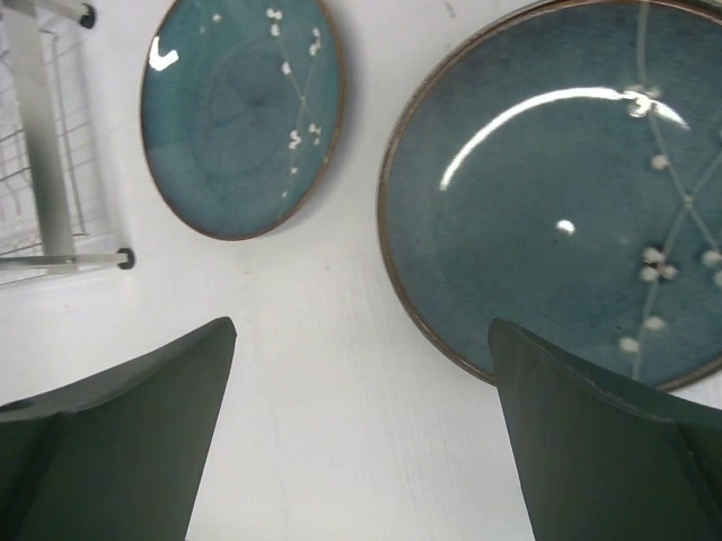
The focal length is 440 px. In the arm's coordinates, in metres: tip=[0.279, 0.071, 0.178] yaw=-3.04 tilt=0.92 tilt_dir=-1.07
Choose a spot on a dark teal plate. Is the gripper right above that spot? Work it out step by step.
Dark teal plate: at (241, 102)
Where the gripper would land: (466, 290)
Gap right in the picture ≈ -0.191 m
Gap up in the picture ≈ 0.149 m
Picture right, in the arm's axes = (cos(yaw), sin(yaw)) = (cos(-3.04), sin(-3.04)) = (-0.995, -0.101)
Picture up, in the arm's axes = (-sin(yaw), cos(yaw)) = (0.101, -0.995)
Move = gap right × picture right + gap up × picture up = -0.191 × (-0.995, -0.101) + 0.149 × (0.101, -0.995) = (0.205, -0.129) m
Goal = tip + move = (0.279, 0.071) + (0.205, -0.129) = (0.484, -0.058) m
Length of the move = √(0.205² + (-0.129)²) = 0.242 m
Lined up (within 0.02 m)? 0.242 ≥ 0.02, so no
